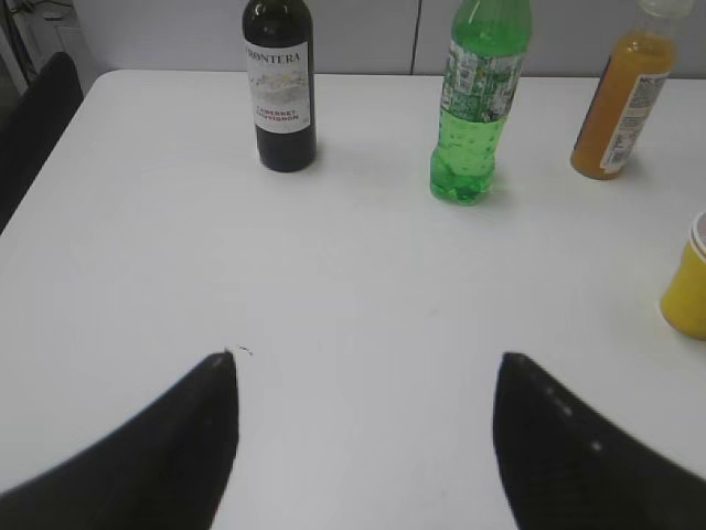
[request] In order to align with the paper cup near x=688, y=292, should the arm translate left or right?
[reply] right
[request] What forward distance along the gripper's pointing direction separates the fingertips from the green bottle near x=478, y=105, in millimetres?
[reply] 353mm
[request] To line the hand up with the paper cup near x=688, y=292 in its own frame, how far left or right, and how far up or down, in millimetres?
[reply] 240mm right, 96mm down
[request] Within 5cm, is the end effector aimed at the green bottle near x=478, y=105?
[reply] no
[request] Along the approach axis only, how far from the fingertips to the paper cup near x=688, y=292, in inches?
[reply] 10.4in
